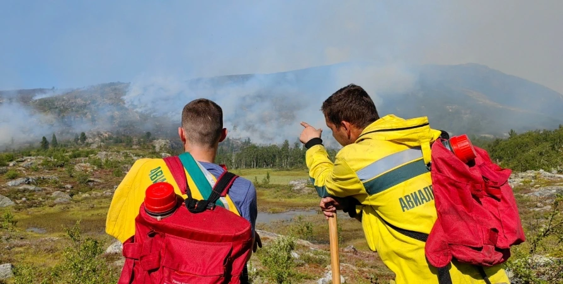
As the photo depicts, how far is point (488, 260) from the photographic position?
1950 mm

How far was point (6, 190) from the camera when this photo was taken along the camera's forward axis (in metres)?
53.8

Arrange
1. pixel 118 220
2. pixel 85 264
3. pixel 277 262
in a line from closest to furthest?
pixel 118 220 → pixel 85 264 → pixel 277 262

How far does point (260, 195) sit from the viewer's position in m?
59.0

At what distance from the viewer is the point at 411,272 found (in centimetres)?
214

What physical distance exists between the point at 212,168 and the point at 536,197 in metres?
47.1

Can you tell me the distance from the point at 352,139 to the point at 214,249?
1.30m

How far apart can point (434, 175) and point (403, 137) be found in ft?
0.97

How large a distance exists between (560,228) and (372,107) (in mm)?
5074

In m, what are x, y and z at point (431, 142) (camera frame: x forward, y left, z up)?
(2.19, -0.97, -0.01)

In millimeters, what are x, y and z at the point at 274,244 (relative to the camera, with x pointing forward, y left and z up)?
(12883, 277, -3915)

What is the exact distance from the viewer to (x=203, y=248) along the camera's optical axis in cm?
203

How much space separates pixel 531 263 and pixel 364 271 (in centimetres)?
1000

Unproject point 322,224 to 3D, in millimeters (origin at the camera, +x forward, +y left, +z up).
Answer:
(32250, -3890, -7930)

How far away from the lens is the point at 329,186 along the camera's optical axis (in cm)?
235

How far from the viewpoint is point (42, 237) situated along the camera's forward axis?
2597 cm

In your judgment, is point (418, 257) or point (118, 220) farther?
point (118, 220)

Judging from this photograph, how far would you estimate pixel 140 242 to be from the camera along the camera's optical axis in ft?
6.82

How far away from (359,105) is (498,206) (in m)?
1.09

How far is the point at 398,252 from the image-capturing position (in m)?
2.14

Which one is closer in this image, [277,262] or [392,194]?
[392,194]

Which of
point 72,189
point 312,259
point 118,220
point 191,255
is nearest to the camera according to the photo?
point 191,255

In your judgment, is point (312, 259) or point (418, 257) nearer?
point (418, 257)
